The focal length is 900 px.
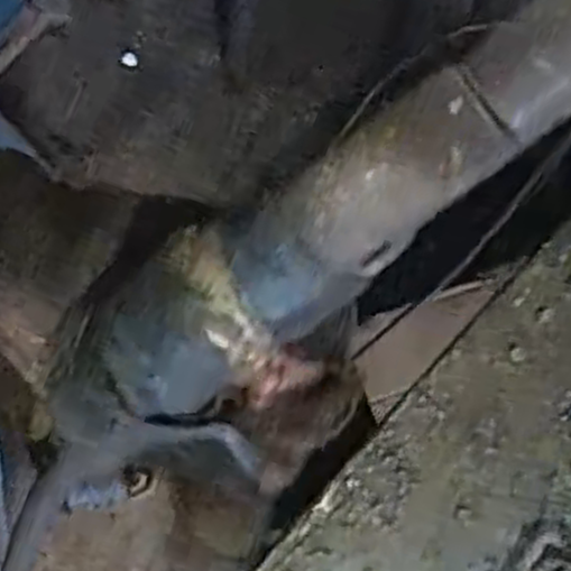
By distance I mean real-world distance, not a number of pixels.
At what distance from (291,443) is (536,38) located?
13.2 centimetres

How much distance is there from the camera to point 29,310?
26.8 cm

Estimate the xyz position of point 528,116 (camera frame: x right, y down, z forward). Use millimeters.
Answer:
(55, -39, 207)

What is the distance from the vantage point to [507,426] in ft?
1.290

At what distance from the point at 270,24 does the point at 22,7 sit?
0.580 m

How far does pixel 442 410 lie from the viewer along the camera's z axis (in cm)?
38.9

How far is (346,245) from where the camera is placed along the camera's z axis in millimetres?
185

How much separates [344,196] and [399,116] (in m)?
0.021

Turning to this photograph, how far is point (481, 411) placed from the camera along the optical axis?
1.286 ft

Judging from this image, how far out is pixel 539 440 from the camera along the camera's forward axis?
0.395 meters

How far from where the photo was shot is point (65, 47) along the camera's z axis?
53.90 inches

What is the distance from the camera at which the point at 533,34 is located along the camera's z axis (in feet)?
0.627

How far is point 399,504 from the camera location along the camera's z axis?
378mm

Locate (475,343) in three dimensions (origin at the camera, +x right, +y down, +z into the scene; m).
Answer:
(0.081, 0.025, 0.396)

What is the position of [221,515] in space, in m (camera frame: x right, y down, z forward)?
(-0.020, 0.070, 0.277)
